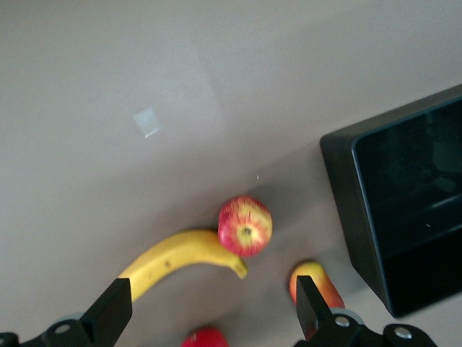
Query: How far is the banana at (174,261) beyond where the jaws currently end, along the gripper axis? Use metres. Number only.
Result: 0.185
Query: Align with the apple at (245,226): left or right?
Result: right
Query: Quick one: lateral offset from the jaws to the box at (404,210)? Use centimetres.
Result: right: 27.6
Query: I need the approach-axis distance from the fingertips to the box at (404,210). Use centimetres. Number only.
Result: 26.7
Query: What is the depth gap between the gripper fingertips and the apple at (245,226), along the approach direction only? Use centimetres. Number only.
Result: 16.9
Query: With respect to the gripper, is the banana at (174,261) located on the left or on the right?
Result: left
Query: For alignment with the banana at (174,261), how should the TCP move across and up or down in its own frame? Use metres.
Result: left: 0.065, then down: 0.062
